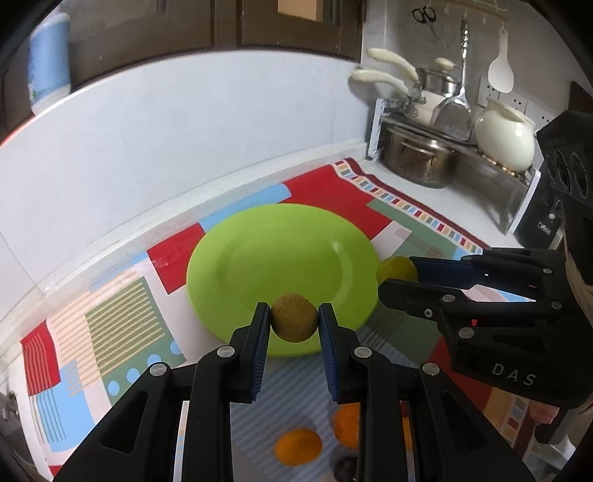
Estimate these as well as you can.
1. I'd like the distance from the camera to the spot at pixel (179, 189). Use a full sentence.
Relative to the camera, the spot at pixel (179, 189) sits at a depth of 27.8 cm.
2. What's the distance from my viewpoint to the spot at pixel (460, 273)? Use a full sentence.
The spot at pixel (460, 273) lies at roughly 11.6 cm from the camera.
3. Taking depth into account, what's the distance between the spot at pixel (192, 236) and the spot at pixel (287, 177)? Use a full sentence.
Between the spot at pixel (192, 236) and the spot at pixel (287, 177), the distance is 19.5 cm.
